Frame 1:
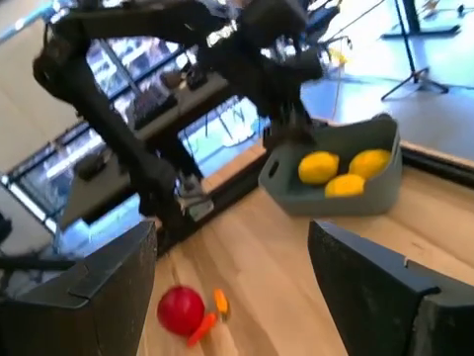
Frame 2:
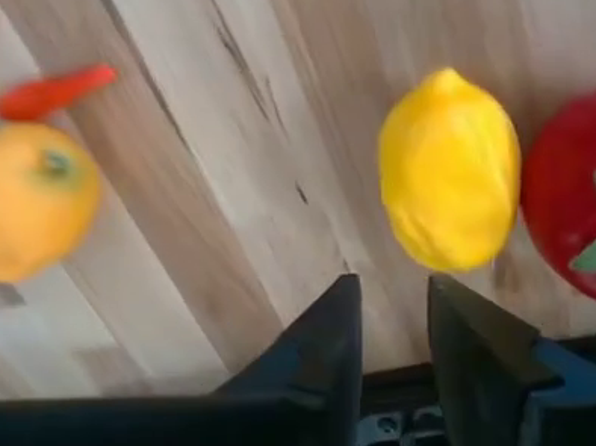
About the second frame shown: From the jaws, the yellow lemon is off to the right as seen in the photo.
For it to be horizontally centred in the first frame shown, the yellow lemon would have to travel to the left.
